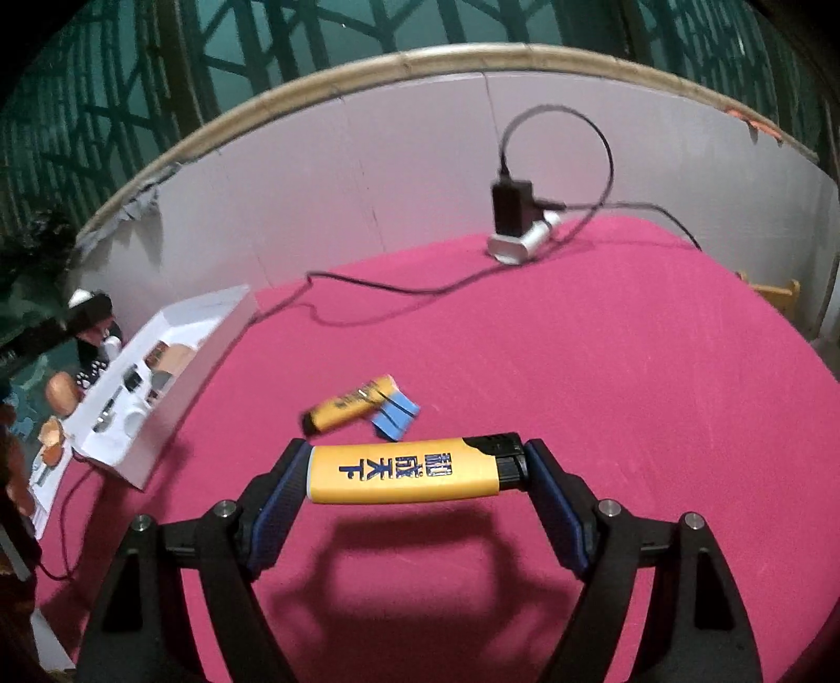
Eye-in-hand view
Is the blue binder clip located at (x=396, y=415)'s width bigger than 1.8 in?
No.

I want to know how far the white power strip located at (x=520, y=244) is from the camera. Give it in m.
Roughly 0.349 m.

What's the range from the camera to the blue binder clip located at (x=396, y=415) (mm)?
Roughly 218 mm.

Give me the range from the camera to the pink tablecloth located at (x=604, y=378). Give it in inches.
Roughly 8.3 in.

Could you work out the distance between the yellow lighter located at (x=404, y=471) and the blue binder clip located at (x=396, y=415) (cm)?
Roughly 11.5 cm.

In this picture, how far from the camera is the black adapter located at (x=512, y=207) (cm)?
Roughly 33.0 cm.

